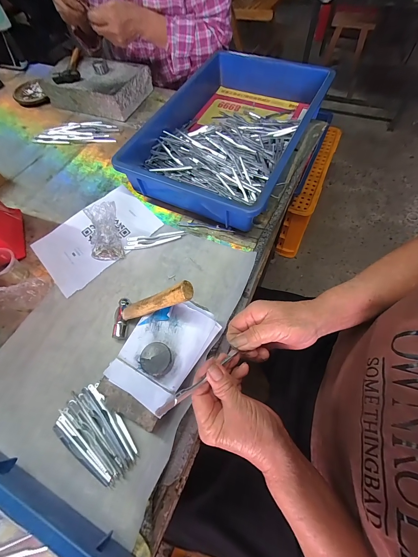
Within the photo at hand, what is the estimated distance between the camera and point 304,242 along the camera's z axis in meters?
1.049

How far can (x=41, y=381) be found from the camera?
35.7 cm

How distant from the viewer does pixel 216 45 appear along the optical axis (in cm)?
64.4

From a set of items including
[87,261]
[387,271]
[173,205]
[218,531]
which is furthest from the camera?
[173,205]

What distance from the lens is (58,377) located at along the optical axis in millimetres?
360

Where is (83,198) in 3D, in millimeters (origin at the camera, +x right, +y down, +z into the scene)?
(-255, -163, 516)

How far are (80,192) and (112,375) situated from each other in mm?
393

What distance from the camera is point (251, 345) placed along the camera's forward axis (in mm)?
281

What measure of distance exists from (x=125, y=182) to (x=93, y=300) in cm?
25.9

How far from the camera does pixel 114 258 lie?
0.442 meters

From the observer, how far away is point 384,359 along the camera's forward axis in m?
0.233

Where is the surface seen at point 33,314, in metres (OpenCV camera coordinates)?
(-0.281, 0.057, 0.406)

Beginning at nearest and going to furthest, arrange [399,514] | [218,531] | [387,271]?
[399,514], [387,271], [218,531]

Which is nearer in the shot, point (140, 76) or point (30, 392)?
point (30, 392)

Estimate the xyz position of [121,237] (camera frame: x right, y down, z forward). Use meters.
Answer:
(-0.161, -0.076, 0.465)

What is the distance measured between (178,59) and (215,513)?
92.1cm

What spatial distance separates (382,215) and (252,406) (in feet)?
3.661

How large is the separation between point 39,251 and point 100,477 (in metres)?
0.368

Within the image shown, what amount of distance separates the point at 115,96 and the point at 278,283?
2.500 feet

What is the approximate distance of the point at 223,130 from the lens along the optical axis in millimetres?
543

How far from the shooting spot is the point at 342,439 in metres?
0.250

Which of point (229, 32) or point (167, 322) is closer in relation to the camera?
point (167, 322)
